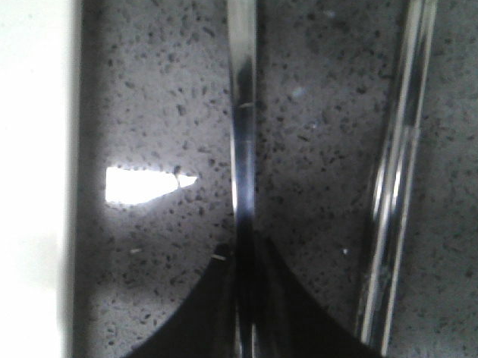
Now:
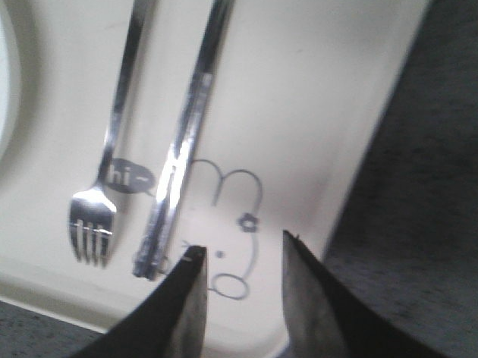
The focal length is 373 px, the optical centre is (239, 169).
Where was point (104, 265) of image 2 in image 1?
out of view
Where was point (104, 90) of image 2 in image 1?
out of view
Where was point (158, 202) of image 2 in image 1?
out of view
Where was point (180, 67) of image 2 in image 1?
out of view
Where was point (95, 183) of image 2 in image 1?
out of view
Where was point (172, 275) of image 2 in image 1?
on the gripper
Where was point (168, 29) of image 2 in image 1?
out of view
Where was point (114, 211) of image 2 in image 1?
out of view
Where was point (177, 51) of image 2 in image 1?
out of view
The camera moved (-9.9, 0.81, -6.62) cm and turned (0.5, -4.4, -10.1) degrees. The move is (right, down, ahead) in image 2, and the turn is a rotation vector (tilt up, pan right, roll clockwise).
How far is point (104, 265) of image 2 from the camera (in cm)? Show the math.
Same point in image 1: out of view, so can't triangulate
Estimated depth ≈ 21.4 cm
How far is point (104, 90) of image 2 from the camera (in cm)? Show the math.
Same point in image 1: out of view, so can't triangulate
Estimated depth ≈ 19.7 cm
